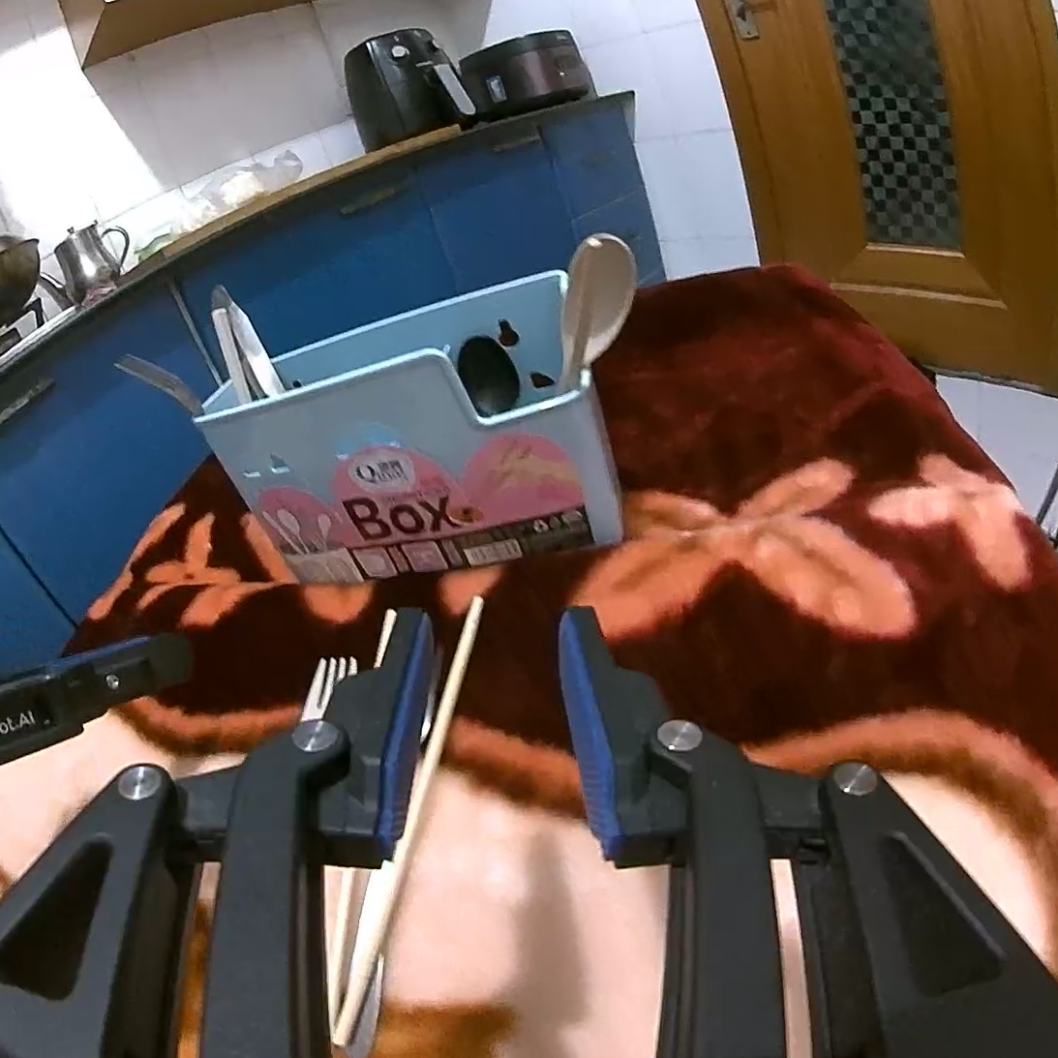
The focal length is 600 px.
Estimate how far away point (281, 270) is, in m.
0.803
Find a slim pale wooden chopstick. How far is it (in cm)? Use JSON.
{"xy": [369, 945], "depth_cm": 14.0}
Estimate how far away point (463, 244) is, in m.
1.043
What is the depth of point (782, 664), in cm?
18.2
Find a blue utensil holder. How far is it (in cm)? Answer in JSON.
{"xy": [374, 472], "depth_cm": 25.8}
